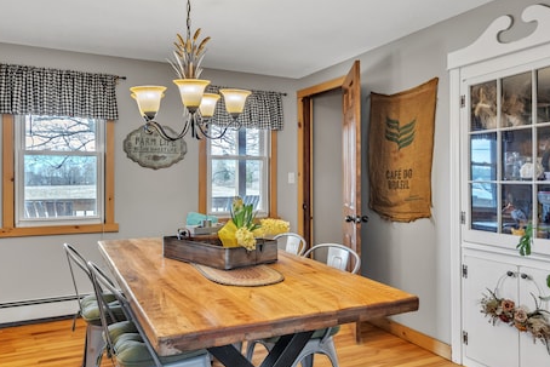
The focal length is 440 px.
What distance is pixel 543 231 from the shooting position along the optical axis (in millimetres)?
2701

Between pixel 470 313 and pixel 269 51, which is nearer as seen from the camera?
pixel 470 313

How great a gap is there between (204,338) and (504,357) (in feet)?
7.51

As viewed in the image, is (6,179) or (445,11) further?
(6,179)

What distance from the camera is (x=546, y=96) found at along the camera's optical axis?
104 inches

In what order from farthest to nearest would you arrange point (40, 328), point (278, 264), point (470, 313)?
point (40, 328) → point (470, 313) → point (278, 264)

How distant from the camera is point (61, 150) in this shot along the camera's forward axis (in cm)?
391

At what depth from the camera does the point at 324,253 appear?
524cm

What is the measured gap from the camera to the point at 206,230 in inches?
108

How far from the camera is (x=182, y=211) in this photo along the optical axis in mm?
4417

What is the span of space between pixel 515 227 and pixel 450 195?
1.64 ft

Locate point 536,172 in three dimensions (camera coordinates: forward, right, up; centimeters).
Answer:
(271, 154, 7)

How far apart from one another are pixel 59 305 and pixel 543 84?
4059mm

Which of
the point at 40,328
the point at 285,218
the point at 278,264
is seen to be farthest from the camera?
the point at 285,218

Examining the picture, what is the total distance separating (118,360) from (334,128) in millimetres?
3920

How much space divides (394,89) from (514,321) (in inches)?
76.2

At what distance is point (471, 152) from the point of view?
10.2 feet

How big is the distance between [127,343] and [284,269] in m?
0.83

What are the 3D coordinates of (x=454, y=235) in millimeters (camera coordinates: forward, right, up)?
(3179, 1256, -364)

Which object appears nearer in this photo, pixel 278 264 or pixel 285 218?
pixel 278 264

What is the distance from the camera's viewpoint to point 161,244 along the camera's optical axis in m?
3.08

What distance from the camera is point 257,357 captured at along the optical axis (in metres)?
3.23

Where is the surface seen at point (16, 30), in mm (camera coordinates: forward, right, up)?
(3365, -2024, 1194)
